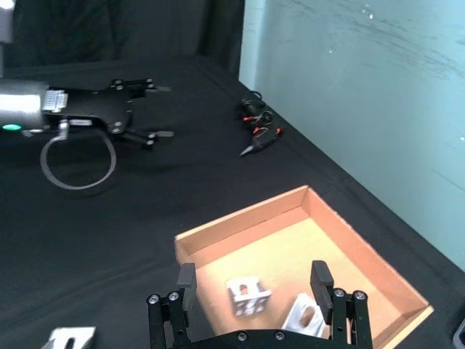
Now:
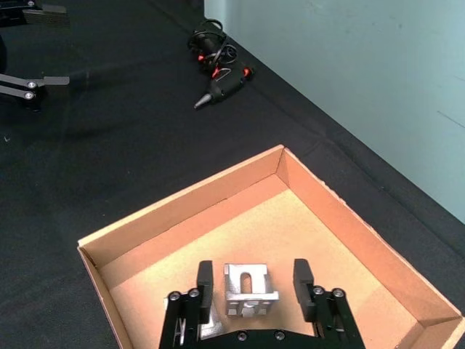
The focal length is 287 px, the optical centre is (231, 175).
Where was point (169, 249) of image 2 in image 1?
[227, 251]
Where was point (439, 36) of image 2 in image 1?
[429, 111]
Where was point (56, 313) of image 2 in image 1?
[156, 283]
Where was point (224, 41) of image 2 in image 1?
[263, 107]
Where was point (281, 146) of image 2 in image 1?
[306, 186]
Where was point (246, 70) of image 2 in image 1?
[278, 129]
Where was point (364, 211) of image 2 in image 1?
[365, 238]
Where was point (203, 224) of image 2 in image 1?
[249, 236]
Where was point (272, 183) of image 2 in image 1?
[298, 212]
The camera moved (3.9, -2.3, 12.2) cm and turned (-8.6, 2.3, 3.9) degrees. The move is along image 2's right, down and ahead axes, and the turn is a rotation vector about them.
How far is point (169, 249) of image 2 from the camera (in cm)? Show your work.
Match in image 1: (227, 251)
Lens distortion: small
With the camera's turn undone = (227, 251) rotated by (8.6, -2.3, -3.9) degrees = (219, 207)
Parallax in x = 219 - 169 = 50 px
Pixels from centre = 219 - 231 = -12 px
Depth = (focal length * move right - pixels from centre * move ahead) / parallax = (287 * 3.9 - (-12) * 12.2) / 50 = (1119.3 - (-146.4)) / 50 = 1265.7 / 50 = 25.3 cm
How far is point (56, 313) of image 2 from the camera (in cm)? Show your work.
Match in image 1: (156, 283)
Lens distortion: small
With the camera's turn undone = (156, 283) rotated by (8.6, -2.3, -3.9) degrees = (153, 242)
Parallax in x = 153 - 56 = 97 px
Pixels from centre = 153 - 231 = -78 px
Depth = (focal length * move right - pixels from centre * move ahead) / parallax = (287 * 3.9 - (-78) * 12.2) / 97 = (1119.3 - (-951.6)) / 97 = 2070.9 / 97 = 21.3 cm
